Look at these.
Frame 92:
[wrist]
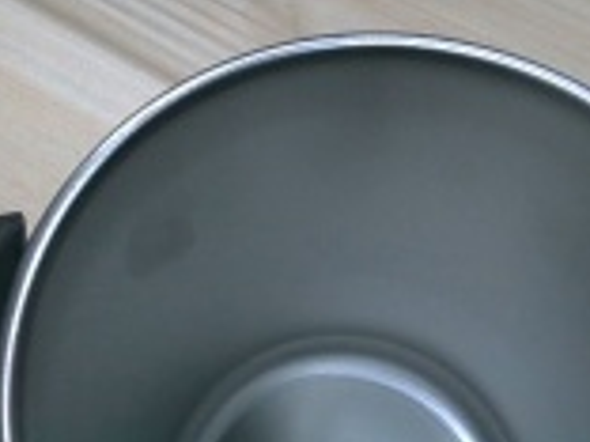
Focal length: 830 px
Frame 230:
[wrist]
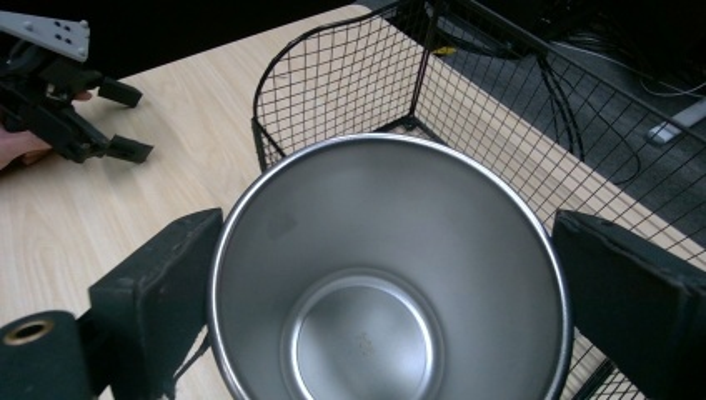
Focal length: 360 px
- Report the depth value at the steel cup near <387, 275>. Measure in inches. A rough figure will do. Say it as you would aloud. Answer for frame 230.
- four inches
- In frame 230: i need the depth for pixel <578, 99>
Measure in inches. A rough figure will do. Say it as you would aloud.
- sixty-one inches
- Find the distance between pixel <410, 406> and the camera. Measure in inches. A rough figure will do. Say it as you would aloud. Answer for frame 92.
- four inches
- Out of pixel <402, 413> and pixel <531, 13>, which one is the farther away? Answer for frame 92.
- pixel <531, 13>
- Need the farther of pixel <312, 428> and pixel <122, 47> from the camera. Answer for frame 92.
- pixel <122, 47>
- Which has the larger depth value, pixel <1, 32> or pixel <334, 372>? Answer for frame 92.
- pixel <1, 32>
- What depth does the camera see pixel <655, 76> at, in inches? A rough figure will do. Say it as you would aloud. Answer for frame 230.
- sixty-four inches
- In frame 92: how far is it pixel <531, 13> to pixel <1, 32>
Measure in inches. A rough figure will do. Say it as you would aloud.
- six inches
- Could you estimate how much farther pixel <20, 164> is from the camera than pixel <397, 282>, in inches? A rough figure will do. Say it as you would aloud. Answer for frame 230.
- eleven inches
